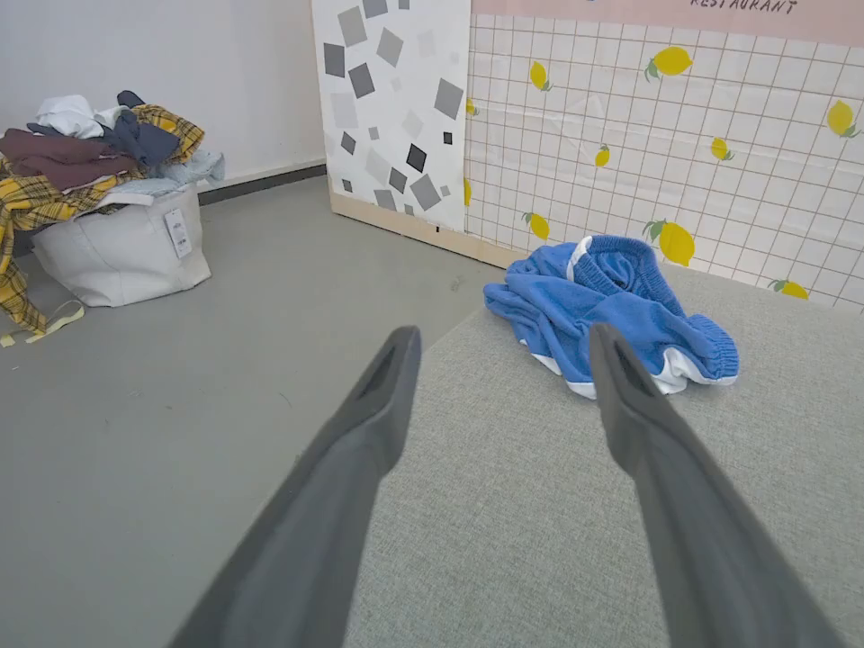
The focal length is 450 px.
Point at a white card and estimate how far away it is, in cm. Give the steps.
Location: (175, 221)
Edges: (171, 210), (186, 255)
Size in pixels = sqrt((186 - 171)^2 + (255 - 210)^2) = 47 px
Real size ≈ 11.1 cm
Distance from the camera = focal length * real size / size in pixels = 450 * 11.1 / 47 = 106.3 cm
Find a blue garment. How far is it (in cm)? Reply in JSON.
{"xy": [586, 282], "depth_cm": 36.5}
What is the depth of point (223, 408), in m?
0.82
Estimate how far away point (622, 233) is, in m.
1.04
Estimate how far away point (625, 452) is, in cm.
10.3
